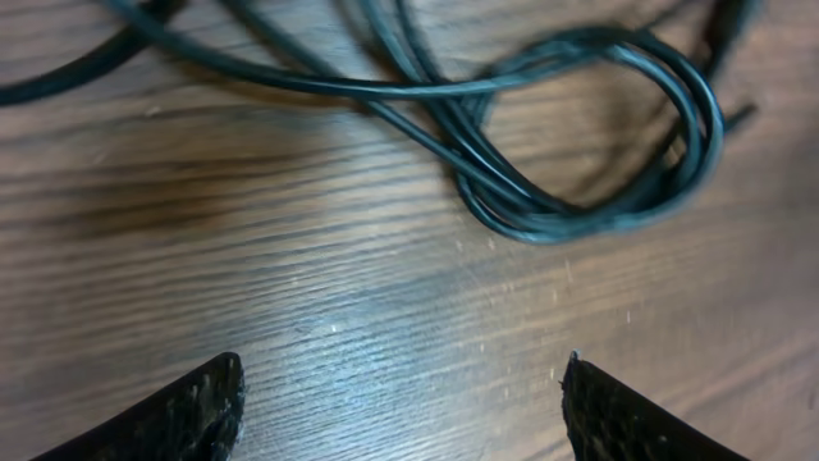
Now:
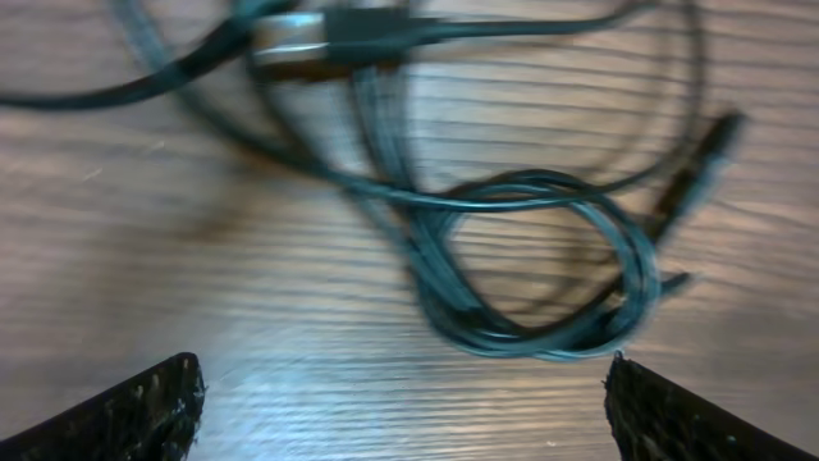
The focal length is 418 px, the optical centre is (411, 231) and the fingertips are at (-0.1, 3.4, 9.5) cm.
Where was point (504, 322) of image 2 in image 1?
[560, 205]
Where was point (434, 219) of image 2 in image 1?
[464, 112]
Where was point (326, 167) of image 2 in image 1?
[331, 80]
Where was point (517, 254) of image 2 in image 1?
[559, 132]
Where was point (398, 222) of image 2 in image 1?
[427, 123]
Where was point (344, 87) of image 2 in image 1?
out of view
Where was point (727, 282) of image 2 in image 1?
[794, 106]
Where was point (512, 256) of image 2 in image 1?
[554, 136]
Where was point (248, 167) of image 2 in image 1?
[255, 108]
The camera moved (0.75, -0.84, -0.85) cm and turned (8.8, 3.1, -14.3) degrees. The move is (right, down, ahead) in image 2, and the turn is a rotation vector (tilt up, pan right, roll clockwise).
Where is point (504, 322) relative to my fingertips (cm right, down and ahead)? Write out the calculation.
Same point in image 1: (560, 205)
Lens distortion: small
Corrected for the turn = (560, 205) rotated by (-8.8, -3.1, 14.3) degrees = (530, 303)
Disparity in x = 530 - 504 = 26 px
Pixels from centre = 530 - 411 = 119 px
Depth = (focal length * move right - pixels from centre * move ahead) / disparity = (418 * 0.75 - 119 * (-0.85)) / 26 = (313.5 - (-101.15)) / 26 = 414.65 / 26 = 15.9 cm
Right of the camera = (x - centre x) * depth / focal length = (504 - 411) * 15.9 / 418 = 3.5 cm
Down from the camera = (y - centre y) * depth / focal length = (322 - 231) * 15.9 / 418 = 3.5 cm
From the fingertips = (right, down, depth) - fingertips = (3.5, 3.5, 15.9) - (-0.1, 3.4, 9.5) = (3.6, 0.1, 6.4) cm
If I closed now, would that point be between the fingertips? no
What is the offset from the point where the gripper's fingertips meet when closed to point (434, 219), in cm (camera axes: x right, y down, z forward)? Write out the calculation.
Same point in image 1: (464, 112)
Lens distortion: small
Corrected for the turn = (464, 112) rotated by (-8.8, -3.1, 14.3) degrees = (459, 192)
Disparity in y = 192 - 219 = -27 px
Pixels from centre = 192 - 231 = -39 px
Depth = (focal length * move down - pixels from centre * move ahead) / disparity = (418 * (-0.84) - (-39) * (-0.85)) / (-27) = (-351.12 - 33.15) / (-27) = -384.27 / (-27) = 14.2 cm
Right of the camera = (x - centre x) * depth / focal length = (434 - 411) * 14.2 / 418 = 0.8 cm
Down from the camera = (y - centre y) * depth / focal length = (219 - 231) * 14.2 / 418 = -0.4 cm
From the fingertips = (right, down, depth) - fingertips = (0.8, -0.4, 14.2) - (-0.1, 3.4, 9.5) = (0.9, -3.8, 4.7) cm
If I closed now, would that point be between the fingertips? no
